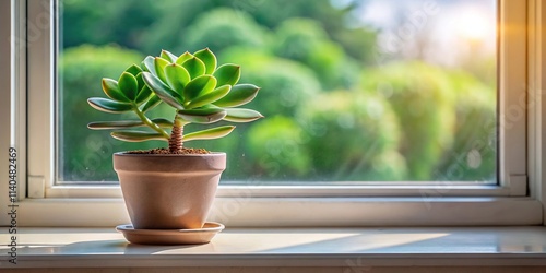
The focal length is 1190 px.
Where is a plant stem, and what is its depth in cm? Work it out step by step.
Location: (151, 123)
Edge pixels: (134, 109), (168, 138)
Size in pixels = sqrt((168 - 134)^2 + (138 - 109)^2) = 45 px
True size: about 4.8 cm
Depth = focal length * true size / size in pixels = 1190 * 4.8 / 45 = 126.9 cm
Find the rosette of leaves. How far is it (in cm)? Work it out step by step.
Location: (177, 92)
Edge pixels: (92, 105), (258, 90)
Size in pixels = sqrt((258 - 92)^2 + (105 - 90)^2) = 167 px
True size: about 17.8 cm
Depth = focal length * true size / size in pixels = 1190 * 17.8 / 167 = 126.8 cm
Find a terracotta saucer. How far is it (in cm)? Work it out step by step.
Location: (170, 235)
Edge pixels: (116, 229), (223, 228)
Size in pixels = sqrt((223 - 116)^2 + (229 - 228)^2) = 107 px
True size: about 11.4 cm
Depth = focal length * true size / size in pixels = 1190 * 11.4 / 107 = 126.8 cm
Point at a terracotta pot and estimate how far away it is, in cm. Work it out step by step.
Location: (168, 188)
Edge pixels: (121, 190), (217, 185)
Size in pixels = sqrt((217 - 121)^2 + (190 - 185)^2) = 96 px
True size: about 10.2 cm
Depth = focal length * true size / size in pixels = 1190 * 10.2 / 96 = 126.4 cm
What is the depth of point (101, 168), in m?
1.438
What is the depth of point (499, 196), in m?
1.453
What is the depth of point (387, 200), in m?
1.427
